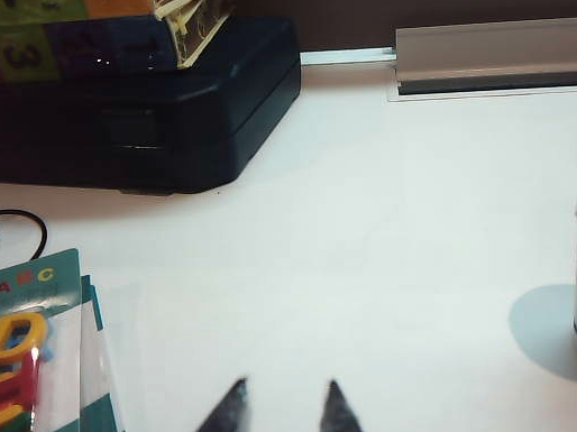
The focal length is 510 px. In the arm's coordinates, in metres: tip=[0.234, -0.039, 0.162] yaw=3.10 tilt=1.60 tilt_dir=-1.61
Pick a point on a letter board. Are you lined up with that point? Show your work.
Letter board: at (18, 375)
Where the gripper would land if it went straight down: below the image
Error right in the image ≈ -0.147 m
Error up in the image ≈ 0.104 m
Image right, in the arm's axes = (cos(yaw), sin(yaw)) = (cos(3.10), sin(3.10)) = (-0.999, 0.042)
Image up, in the arm's axes = (-sin(yaw), cos(yaw)) = (-0.042, -0.999)
Move = error right * image right + error up * image up = -0.147 * (-0.999, 0.042) + 0.104 * (-0.042, -0.999) = (0.142, -0.110) m
Target = tip + move = (0.234, -0.039) + (0.142, -0.110) = (0.376, -0.149) m
Length of the move = sqrt(0.142^2 + (-0.110)^2) = 0.180 m
Lined up (within 0.02 m)? 0.180 >= 0.02, so no
